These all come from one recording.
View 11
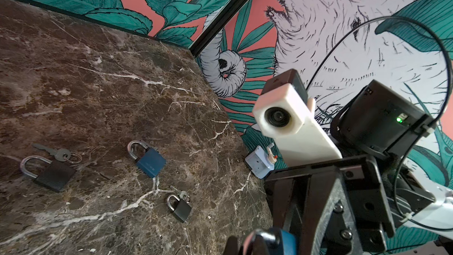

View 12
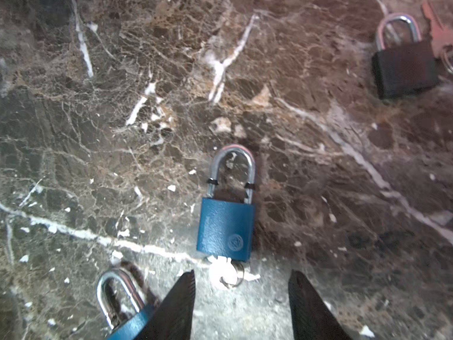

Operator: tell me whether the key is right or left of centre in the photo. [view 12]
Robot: Right
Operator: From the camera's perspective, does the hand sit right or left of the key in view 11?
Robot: Right
